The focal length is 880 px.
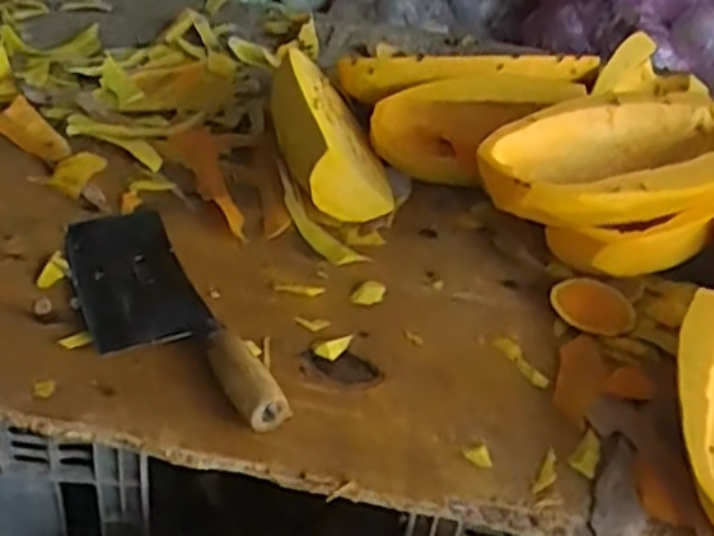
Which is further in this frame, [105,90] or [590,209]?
[105,90]

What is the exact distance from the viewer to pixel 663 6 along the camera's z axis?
1193 millimetres

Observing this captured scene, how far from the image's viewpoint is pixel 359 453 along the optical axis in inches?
21.69

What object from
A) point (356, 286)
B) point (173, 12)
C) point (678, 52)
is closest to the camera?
point (356, 286)

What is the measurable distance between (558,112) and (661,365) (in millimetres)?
211

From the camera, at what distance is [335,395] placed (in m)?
0.585

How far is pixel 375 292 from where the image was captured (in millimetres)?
665

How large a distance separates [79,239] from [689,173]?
17.84 inches

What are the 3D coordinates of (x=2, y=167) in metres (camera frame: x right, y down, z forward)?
(-0.288, -0.082, 0.705)

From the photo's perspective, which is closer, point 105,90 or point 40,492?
point 40,492

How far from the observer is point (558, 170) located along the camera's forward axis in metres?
0.699

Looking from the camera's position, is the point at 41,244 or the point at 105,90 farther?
the point at 105,90

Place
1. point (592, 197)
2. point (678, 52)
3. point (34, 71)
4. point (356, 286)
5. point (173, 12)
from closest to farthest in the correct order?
point (592, 197) < point (356, 286) < point (34, 71) < point (173, 12) < point (678, 52)

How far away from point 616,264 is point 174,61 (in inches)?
17.87

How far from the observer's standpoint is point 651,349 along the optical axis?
2.138 feet

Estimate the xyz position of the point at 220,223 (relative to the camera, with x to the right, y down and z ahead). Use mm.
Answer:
(-111, -36, 706)

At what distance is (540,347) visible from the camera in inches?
25.30

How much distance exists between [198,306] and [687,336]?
1.077 feet

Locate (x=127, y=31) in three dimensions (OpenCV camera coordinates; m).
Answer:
(-0.235, -0.243, 0.895)

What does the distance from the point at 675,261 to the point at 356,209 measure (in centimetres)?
24.9

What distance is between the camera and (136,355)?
0.572 m

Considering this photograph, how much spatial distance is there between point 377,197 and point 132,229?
0.627 feet

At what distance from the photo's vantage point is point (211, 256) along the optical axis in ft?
2.160
